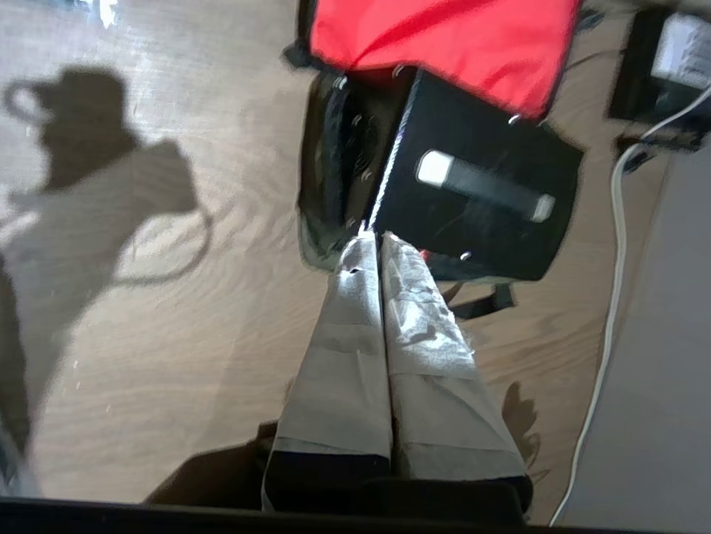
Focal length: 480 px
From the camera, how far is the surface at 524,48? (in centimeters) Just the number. 56.9
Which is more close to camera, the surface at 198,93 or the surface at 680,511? surface at 198,93
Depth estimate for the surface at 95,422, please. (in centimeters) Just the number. 52.3
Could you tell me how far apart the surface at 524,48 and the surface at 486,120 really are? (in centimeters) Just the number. 14.6
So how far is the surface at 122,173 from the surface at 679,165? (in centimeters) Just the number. 91.3
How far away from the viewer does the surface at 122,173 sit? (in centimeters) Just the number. 47.2
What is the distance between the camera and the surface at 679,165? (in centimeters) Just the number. 89.0
